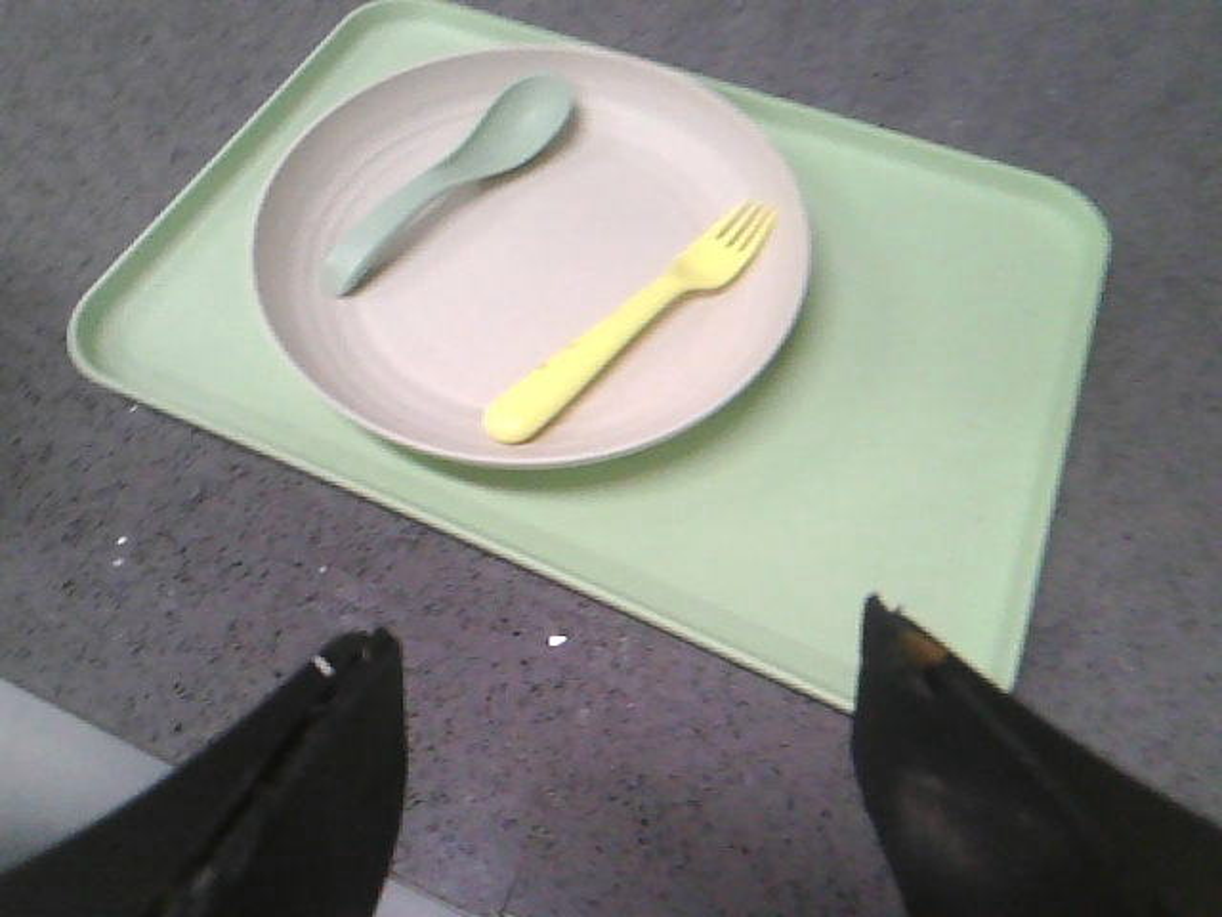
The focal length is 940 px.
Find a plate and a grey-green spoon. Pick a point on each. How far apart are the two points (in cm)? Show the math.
Plate: pixel (527, 256), depth ≈ 41.2 cm
Grey-green spoon: pixel (531, 109), depth ≈ 44.9 cm
Gap across the image ≈ 7.7 cm
Depth gap = 44.9 - 41.2 = 3.7 cm
Distance = √(gap across the image² + depth gap²) = √(7.7² + 3.7²) = 8.5 cm
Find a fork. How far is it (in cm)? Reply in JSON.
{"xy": [715, 258], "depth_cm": 40.1}
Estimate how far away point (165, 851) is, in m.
0.07
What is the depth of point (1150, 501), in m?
0.35
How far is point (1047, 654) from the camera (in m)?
0.32
